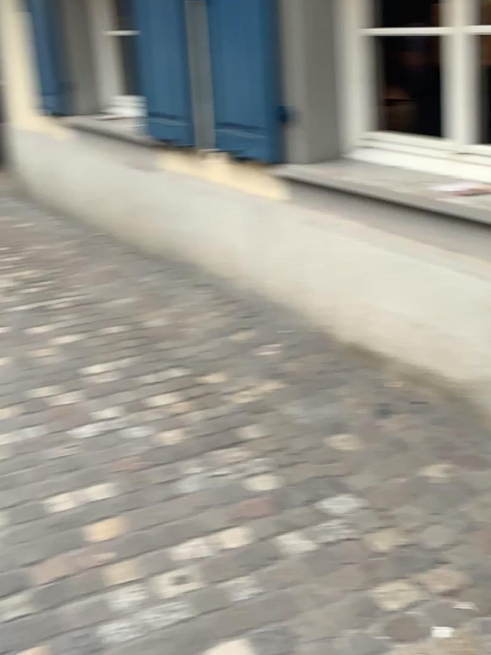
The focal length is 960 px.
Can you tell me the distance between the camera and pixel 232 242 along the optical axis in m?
4.07

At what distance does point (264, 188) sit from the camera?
368 cm

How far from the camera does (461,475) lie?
2614mm

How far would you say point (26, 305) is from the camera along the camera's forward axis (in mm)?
4421

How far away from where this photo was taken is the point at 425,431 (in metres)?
2.86

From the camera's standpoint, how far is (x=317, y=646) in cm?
203

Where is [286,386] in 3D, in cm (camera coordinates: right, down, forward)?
(14, 20, 327)

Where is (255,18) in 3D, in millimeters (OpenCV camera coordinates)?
(37, -1151, 3519)

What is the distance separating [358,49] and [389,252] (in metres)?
0.87

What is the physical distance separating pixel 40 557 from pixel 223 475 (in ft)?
1.86

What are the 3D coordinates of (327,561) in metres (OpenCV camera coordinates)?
(0.20, 0.56, 2.32)

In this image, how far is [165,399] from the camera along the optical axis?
129 inches

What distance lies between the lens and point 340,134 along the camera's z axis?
3526 millimetres

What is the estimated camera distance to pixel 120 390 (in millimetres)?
3380
